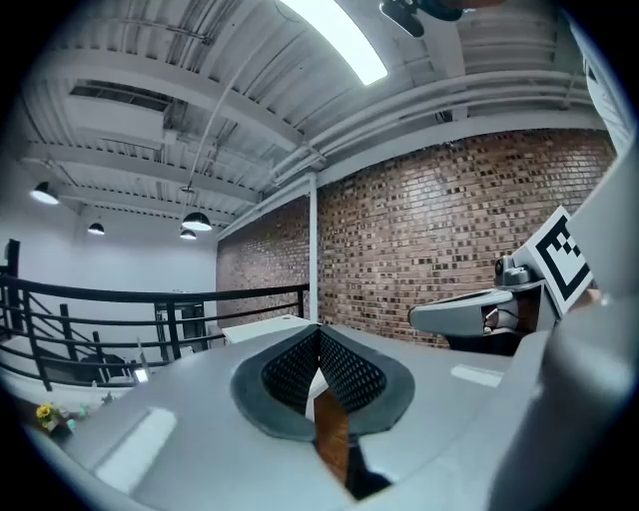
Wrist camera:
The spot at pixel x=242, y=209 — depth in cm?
427
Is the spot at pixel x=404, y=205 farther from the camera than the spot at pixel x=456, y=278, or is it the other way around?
spot at pixel x=404, y=205
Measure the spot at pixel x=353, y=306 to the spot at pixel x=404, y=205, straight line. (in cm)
122
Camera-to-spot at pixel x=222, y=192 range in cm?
266
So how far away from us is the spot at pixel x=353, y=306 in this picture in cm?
163
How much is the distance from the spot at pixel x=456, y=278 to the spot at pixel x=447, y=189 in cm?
82
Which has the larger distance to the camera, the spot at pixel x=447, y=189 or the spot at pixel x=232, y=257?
spot at pixel x=232, y=257
